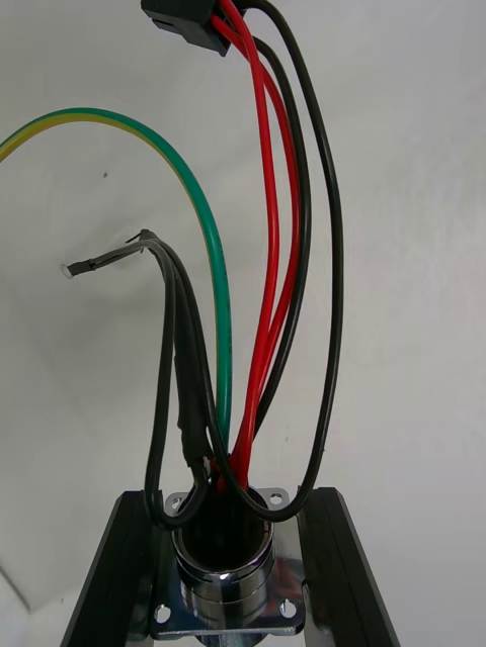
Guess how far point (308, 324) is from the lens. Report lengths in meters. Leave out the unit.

0.202

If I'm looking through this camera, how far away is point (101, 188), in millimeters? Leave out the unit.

198

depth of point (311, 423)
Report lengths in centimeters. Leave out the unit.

21.7

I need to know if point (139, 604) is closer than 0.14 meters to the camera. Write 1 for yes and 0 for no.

1

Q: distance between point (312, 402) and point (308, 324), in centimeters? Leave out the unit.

4.4

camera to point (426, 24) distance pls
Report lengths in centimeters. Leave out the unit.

16.2

